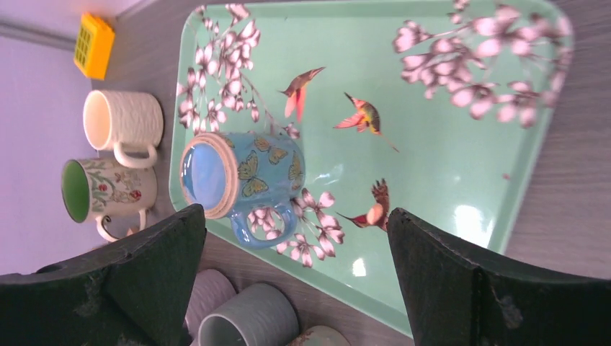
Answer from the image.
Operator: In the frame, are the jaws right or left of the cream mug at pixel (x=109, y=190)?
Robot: Right
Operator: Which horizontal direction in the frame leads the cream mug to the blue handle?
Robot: Right
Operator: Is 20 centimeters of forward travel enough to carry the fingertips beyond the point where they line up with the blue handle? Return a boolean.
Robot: True
